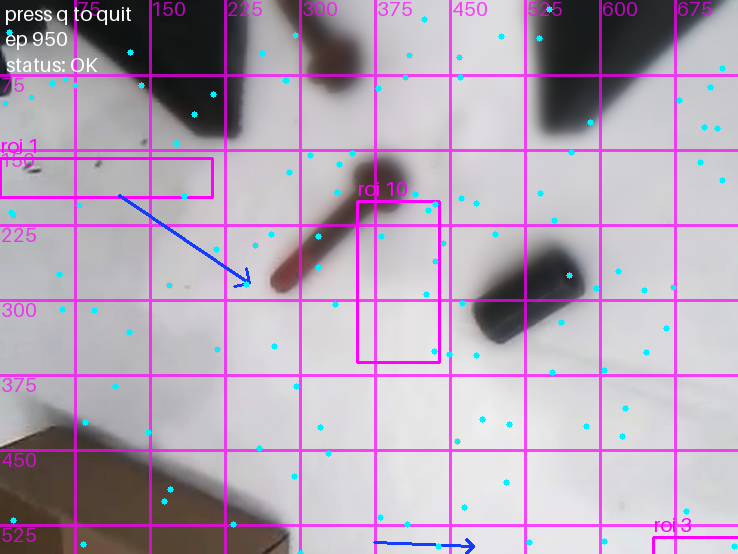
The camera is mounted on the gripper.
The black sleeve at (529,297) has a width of two centimetres.
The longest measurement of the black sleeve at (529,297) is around four centimetres.
